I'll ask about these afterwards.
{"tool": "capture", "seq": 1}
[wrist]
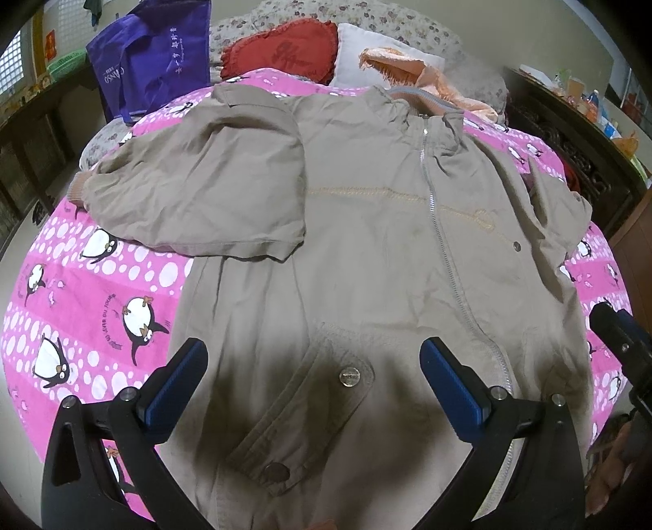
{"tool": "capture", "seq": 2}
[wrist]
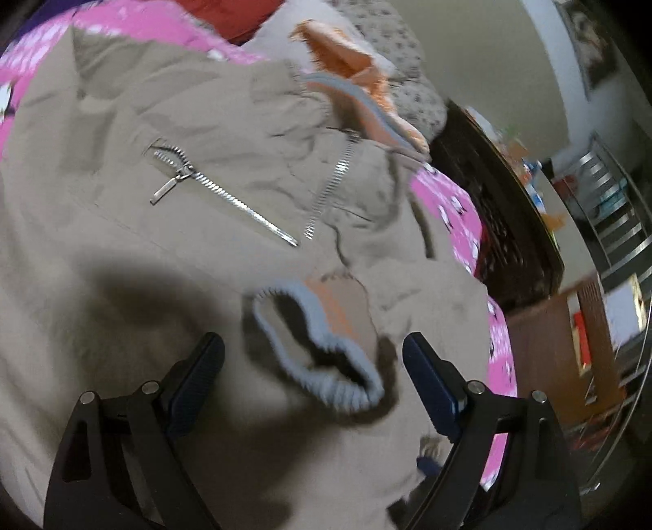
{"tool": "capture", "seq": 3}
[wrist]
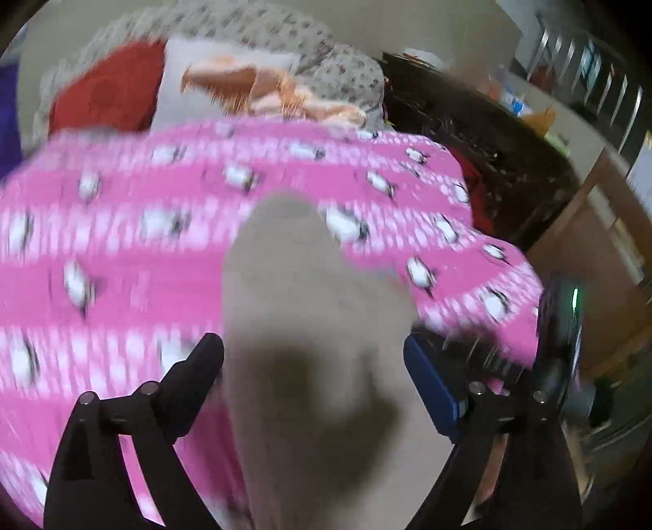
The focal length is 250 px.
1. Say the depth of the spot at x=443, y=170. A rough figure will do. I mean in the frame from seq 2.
95 centimetres
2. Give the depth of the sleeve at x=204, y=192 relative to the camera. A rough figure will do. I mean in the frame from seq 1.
20 centimetres
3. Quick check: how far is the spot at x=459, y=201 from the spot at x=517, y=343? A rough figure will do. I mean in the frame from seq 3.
33 centimetres
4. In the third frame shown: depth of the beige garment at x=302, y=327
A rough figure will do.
18 centimetres
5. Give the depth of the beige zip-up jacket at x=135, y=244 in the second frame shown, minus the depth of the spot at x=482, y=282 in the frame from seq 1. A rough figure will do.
-12 centimetres
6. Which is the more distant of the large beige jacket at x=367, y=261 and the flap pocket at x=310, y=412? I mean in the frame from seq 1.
The large beige jacket
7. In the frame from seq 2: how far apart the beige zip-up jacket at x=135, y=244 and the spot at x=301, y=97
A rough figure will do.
15 centimetres
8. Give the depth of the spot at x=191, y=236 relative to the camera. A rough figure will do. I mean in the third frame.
20 centimetres
